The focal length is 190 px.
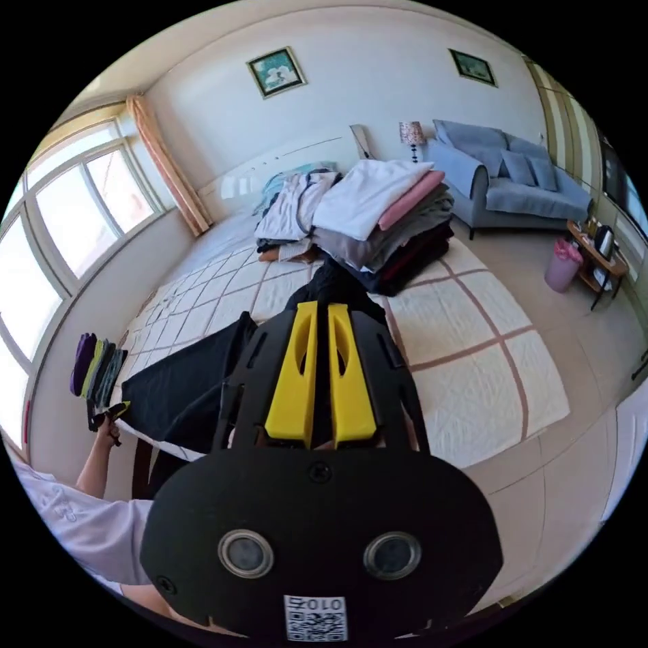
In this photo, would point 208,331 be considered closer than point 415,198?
No

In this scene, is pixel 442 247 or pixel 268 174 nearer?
pixel 442 247

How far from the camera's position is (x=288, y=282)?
2.484 feet

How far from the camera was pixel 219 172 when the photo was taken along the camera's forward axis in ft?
5.911

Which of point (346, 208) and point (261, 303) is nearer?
point (346, 208)

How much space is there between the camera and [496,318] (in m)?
0.368

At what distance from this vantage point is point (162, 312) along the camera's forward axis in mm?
1053

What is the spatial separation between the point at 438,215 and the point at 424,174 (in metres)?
0.128

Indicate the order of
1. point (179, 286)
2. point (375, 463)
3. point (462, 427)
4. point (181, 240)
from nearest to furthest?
point (375, 463)
point (462, 427)
point (179, 286)
point (181, 240)

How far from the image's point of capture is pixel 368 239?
451mm

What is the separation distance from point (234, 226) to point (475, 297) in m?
2.186

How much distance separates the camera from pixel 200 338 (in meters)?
0.689

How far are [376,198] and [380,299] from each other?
282 mm

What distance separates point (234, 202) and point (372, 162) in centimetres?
239.2

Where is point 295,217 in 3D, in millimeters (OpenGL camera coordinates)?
(-110, 400, -652)

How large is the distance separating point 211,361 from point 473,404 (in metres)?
0.732

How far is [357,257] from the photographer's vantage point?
48.0 cm

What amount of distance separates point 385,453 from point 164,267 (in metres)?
2.636

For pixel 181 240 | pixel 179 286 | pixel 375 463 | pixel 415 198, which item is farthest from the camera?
pixel 181 240

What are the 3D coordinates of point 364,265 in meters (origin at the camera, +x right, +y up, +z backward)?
(0.111, 0.160, -0.503)

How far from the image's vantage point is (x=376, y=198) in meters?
0.422

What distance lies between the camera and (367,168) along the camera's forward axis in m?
0.543

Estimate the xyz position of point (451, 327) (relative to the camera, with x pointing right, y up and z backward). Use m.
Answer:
(0.313, -0.007, -0.403)
